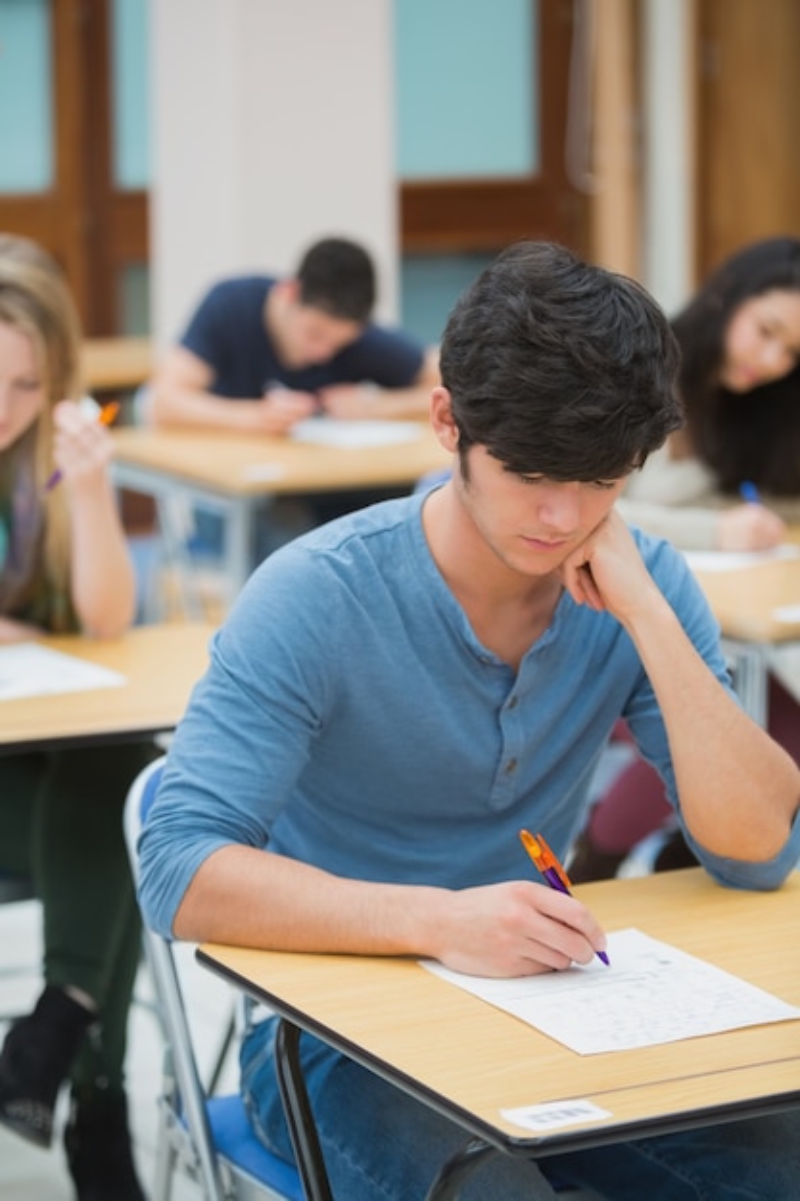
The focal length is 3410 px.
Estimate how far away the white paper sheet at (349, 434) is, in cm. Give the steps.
Endpoints: (291, 430), (418, 437)
Actual span ≈ 30.4 cm
Apparent span = √((418 - 291)² + (437 - 430)²) = 127 px
Depth = focal length · actual span / apparent span = 3410 · 30.4 / 127 = 816.3 cm
